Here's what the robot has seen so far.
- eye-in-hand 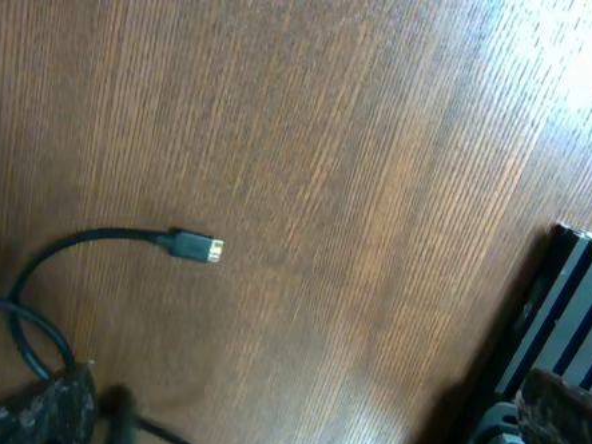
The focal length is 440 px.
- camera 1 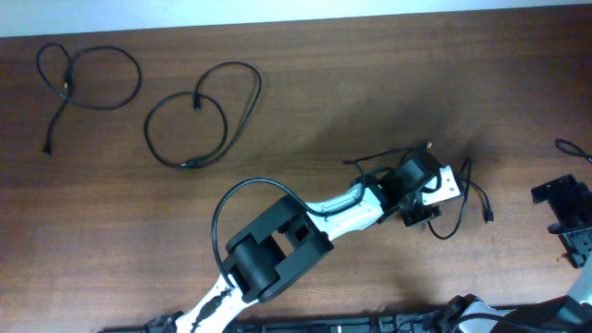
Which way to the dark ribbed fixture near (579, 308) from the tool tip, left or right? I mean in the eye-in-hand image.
right
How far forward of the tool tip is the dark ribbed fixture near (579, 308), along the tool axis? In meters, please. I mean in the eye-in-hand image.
0.128 metres
